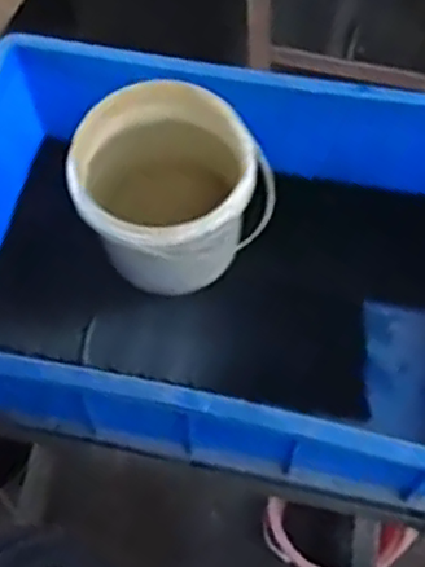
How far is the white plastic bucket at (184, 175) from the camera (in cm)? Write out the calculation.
Edge pixels: (104, 97), (224, 272)
Real span ≈ 20.0 cm
Span in the image = √((224 − 104)² + (272 − 97)²) = 212 px
Focal length ≈ 800 px
Distance from the camera = focal length × real span ÷ span in the image = 800 × 20.0 ÷ 212 = 75.5 cm
